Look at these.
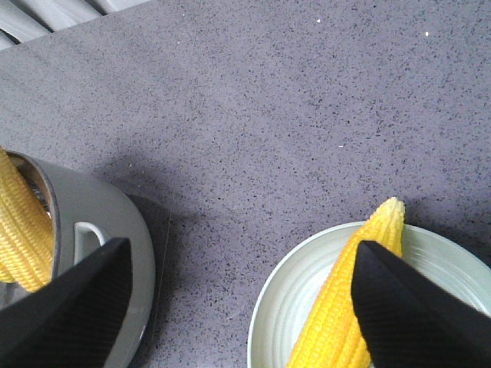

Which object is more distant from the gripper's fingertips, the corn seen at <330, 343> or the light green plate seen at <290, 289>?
The light green plate
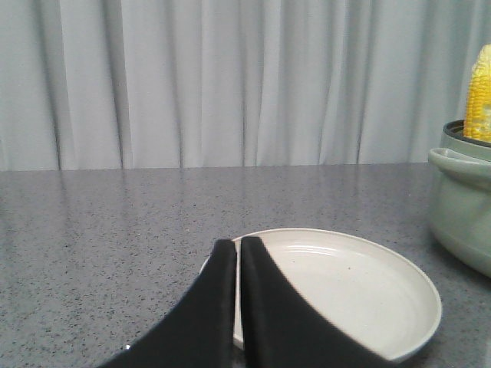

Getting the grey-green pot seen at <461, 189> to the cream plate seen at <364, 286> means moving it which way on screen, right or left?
Left
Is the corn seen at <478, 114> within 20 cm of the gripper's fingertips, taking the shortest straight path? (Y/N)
N
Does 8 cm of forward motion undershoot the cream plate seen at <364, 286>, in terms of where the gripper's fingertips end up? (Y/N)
Y
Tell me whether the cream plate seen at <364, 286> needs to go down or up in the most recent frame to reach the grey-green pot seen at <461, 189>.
Up
